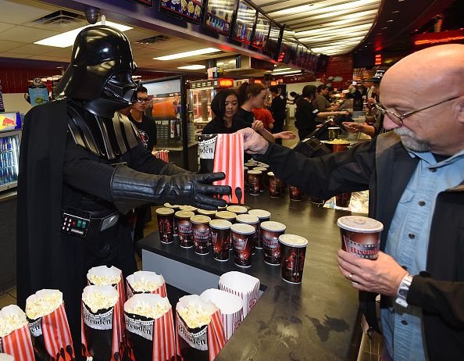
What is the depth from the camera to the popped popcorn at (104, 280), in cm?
102.7
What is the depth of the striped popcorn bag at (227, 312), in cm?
96.6
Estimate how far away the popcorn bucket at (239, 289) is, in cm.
109.7
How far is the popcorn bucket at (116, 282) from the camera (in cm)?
103.1
